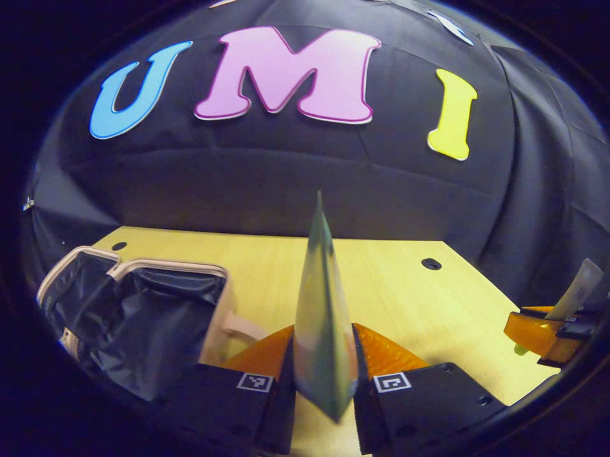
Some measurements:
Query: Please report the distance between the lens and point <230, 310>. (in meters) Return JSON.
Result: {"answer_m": 0.233}
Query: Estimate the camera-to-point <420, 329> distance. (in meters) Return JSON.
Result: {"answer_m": 0.264}
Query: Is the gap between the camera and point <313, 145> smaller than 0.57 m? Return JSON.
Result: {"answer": true}
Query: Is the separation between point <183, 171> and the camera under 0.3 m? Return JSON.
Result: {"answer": false}
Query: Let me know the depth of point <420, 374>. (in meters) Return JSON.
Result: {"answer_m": 0.052}
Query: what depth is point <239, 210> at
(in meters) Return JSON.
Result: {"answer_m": 0.473}
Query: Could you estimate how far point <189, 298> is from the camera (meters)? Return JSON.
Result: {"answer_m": 0.280}
